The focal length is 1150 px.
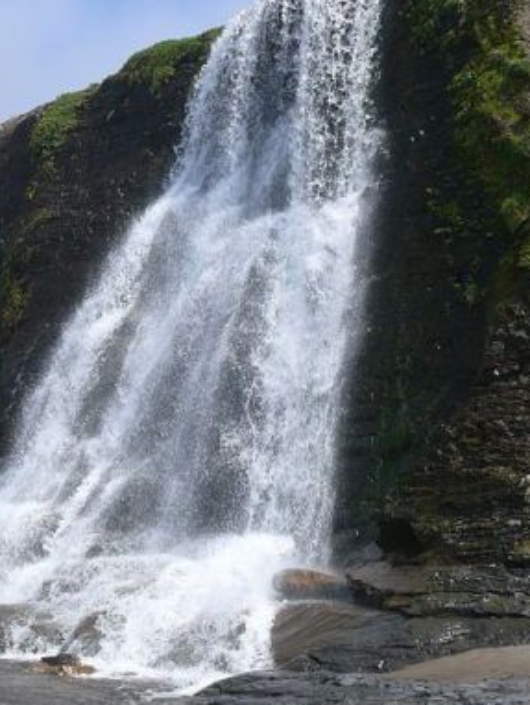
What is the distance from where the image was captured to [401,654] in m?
11.0

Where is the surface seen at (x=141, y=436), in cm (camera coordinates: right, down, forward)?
(-214, 145, 1981)

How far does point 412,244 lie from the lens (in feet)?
58.5

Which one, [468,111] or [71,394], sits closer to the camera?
[468,111]

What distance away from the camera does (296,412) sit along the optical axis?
57.1ft

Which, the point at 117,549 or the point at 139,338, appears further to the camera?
the point at 139,338

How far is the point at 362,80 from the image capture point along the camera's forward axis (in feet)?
67.8

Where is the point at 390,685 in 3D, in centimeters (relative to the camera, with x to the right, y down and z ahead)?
(106, 283, 991)

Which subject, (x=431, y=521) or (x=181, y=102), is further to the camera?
(x=181, y=102)

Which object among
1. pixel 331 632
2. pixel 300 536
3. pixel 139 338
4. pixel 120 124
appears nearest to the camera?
pixel 331 632

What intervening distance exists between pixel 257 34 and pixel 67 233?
673 centimetres

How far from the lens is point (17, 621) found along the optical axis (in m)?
14.7

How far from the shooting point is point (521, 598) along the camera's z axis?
38.2ft

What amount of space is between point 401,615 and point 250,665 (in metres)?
1.74

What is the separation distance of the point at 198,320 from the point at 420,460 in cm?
712

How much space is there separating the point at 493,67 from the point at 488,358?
6401 millimetres

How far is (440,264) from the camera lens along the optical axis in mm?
17230

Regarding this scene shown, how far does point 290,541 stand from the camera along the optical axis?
52.4 ft

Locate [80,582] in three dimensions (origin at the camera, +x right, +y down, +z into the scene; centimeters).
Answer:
(-256, 319, 1590)

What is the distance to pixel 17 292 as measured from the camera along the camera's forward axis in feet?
88.1

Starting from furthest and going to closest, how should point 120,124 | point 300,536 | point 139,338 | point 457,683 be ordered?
point 120,124 > point 139,338 > point 300,536 > point 457,683

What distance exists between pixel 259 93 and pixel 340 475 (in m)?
9.61

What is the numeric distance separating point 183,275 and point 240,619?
33.1 ft
